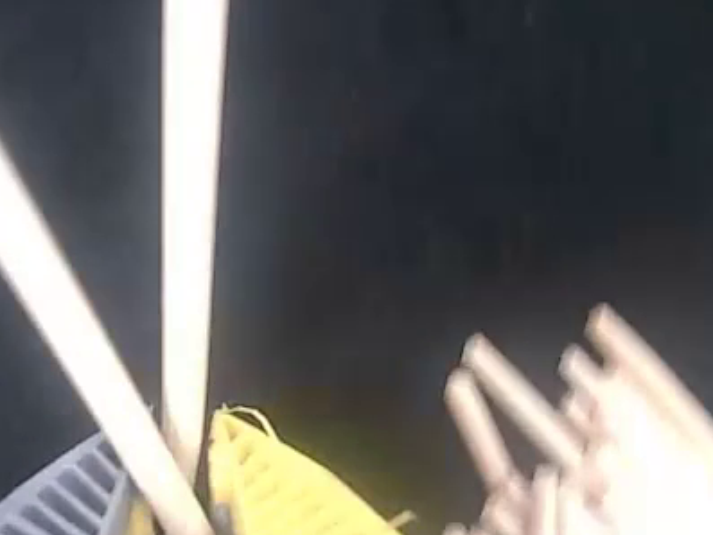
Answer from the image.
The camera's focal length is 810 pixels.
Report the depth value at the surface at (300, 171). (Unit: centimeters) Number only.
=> 15.9
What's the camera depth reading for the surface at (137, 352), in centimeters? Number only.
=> 15.4
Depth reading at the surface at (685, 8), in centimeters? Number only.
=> 17.7
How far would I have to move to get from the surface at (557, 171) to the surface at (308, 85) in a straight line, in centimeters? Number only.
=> 5.4
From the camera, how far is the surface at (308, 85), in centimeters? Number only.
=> 15.8
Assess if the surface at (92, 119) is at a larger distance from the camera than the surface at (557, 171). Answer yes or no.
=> no
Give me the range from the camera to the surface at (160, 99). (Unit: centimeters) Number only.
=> 15.0
